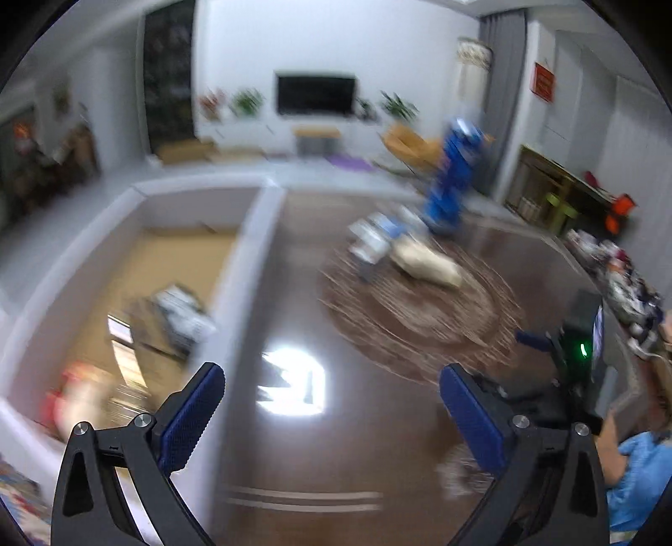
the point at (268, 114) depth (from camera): 227.7 cm
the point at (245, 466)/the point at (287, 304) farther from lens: the point at (287, 304)
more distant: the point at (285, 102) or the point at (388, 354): the point at (285, 102)
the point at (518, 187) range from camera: 195.8 cm
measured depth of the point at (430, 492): 18.7 cm
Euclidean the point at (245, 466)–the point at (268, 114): 300.0 cm
